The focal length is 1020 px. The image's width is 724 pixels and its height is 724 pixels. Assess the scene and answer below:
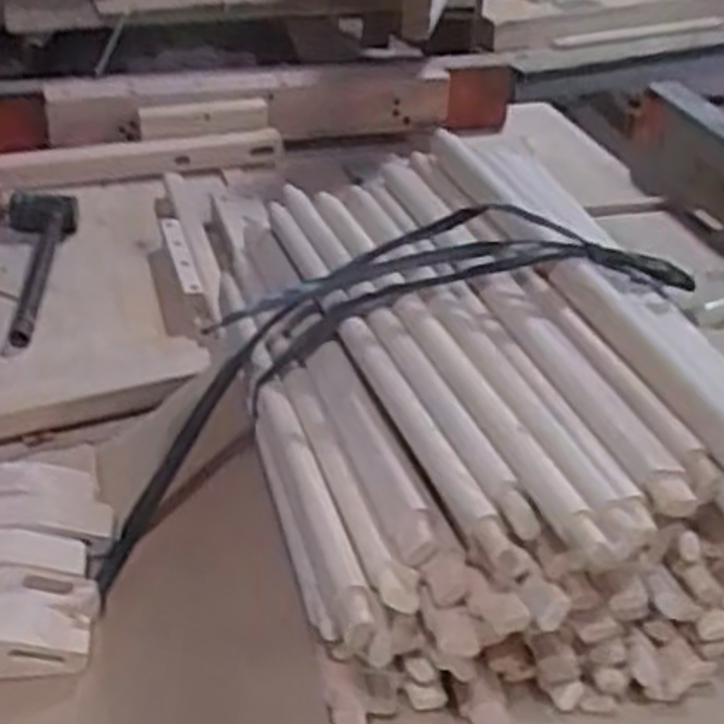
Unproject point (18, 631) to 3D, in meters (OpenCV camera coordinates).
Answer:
(-0.232, 0.181, 0.666)

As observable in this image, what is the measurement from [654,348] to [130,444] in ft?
1.506

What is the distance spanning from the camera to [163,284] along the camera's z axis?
3.553ft

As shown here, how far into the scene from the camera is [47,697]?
0.665 m

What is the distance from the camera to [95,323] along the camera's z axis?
1.054 metres

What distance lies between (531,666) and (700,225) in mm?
944

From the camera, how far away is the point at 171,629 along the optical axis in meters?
0.678

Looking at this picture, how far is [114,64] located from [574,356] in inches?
39.42

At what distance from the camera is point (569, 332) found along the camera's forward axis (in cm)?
63.1

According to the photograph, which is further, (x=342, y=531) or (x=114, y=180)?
(x=114, y=180)

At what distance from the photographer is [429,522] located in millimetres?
513

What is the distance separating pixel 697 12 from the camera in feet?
7.009

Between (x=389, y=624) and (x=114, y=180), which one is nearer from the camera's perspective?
(x=389, y=624)

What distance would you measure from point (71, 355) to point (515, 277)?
50.4 cm

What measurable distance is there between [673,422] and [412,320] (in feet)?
0.547

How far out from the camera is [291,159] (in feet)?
4.465

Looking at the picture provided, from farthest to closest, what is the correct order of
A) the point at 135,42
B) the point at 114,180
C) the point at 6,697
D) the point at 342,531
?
1. the point at 135,42
2. the point at 114,180
3. the point at 6,697
4. the point at 342,531

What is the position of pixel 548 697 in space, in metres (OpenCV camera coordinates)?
(0.111, 0.199, 0.600)

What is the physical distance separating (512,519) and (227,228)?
72.6 cm

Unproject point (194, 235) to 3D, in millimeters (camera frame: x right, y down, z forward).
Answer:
(-187, -140, 1136)

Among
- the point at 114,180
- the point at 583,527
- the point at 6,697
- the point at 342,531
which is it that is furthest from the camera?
the point at 114,180

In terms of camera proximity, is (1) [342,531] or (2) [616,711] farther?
(2) [616,711]

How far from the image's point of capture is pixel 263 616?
0.624 m
